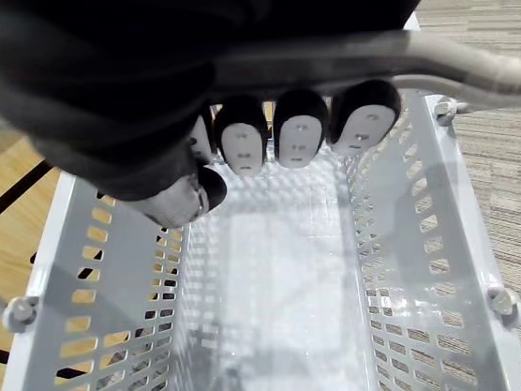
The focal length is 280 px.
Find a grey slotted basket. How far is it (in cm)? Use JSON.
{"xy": [337, 274], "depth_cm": 31.0}
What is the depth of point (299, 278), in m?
0.317
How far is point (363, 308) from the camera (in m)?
0.289
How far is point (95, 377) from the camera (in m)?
0.184
